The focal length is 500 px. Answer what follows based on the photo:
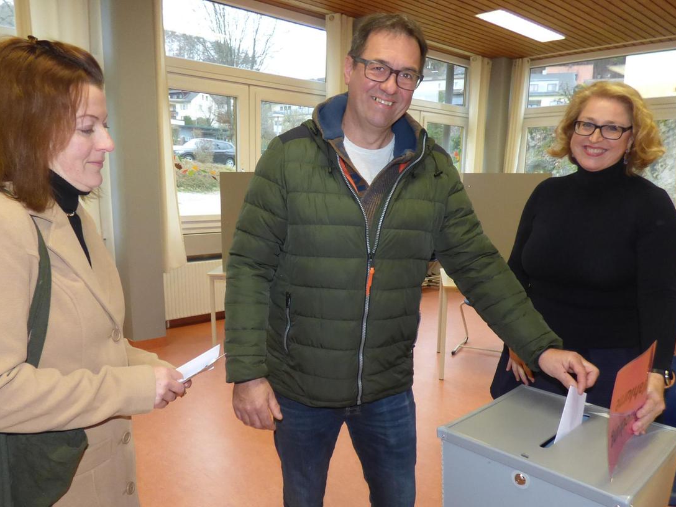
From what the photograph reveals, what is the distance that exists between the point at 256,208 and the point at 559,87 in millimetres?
6868

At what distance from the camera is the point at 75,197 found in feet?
2.94

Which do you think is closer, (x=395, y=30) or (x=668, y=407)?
(x=395, y=30)

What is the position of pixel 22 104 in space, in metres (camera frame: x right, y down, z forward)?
(-0.49, -0.23, 0.76)

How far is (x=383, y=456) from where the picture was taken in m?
1.27

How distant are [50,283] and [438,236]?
89cm

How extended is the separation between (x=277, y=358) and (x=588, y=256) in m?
0.93

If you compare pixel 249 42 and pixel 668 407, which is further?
pixel 249 42

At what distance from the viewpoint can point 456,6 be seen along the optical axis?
4.75 metres

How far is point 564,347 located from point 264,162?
1036mm

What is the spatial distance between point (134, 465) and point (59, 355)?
358 millimetres

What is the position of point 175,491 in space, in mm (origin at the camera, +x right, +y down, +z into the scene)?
(-699, 1023, 2140)

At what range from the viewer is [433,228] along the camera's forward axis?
1.25m

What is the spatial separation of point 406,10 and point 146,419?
4288 millimetres

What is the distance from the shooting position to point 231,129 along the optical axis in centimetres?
472

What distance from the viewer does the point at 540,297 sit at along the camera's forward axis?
62.4 inches

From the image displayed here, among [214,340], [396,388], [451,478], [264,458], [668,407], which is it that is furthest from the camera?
[214,340]

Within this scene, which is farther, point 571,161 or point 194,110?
point 194,110

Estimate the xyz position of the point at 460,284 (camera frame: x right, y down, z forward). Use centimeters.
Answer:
(32, 8, 134)

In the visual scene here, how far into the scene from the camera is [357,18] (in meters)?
5.29

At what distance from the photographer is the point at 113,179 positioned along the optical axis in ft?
12.7

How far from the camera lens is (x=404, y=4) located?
4731 millimetres

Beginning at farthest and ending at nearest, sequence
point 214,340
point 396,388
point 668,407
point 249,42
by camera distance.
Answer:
point 249,42, point 214,340, point 668,407, point 396,388
